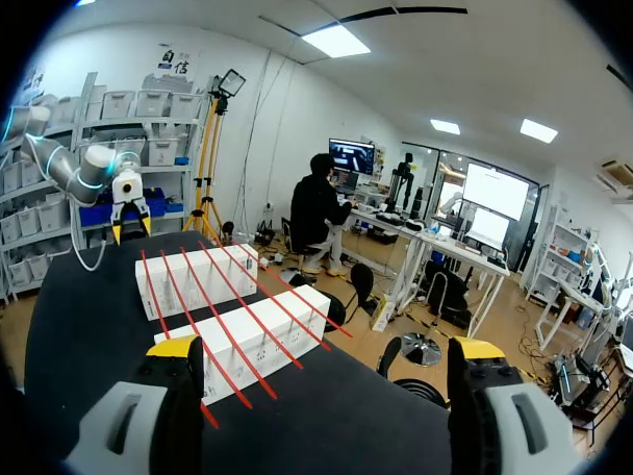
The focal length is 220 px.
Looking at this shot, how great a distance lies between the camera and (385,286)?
2.289m

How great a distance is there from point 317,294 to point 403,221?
1660 mm

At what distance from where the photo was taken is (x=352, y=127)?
12.679 ft

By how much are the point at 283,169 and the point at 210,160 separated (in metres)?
1.283

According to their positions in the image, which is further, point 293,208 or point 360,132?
point 360,132

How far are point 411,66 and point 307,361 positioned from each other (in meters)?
3.064

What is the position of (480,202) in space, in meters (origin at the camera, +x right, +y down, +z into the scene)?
(1.457, -0.329, 1.543)

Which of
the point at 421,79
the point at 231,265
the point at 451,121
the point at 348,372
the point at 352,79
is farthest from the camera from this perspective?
the point at 451,121

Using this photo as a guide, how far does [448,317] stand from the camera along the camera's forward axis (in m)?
1.767

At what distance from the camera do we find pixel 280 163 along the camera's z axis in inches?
118.00

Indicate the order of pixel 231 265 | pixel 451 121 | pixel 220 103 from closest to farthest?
1. pixel 231 265
2. pixel 220 103
3. pixel 451 121

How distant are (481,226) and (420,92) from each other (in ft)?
7.826

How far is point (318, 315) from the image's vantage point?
0.344 metres

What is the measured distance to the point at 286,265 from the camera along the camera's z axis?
234.2 centimetres

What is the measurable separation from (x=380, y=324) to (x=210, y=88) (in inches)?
95.50

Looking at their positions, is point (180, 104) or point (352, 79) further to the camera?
point (352, 79)

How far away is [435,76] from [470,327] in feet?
9.657

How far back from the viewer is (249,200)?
2820 millimetres

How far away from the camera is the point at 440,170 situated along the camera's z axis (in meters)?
5.058

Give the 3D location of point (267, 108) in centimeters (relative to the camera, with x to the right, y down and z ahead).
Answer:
(-66.5, -169.6, 248.8)

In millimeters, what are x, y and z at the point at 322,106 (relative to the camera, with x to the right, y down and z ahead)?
(72, -2147, 3147)

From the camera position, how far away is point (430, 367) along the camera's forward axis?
3.965 ft

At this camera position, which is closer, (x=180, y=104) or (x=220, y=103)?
(x=180, y=104)
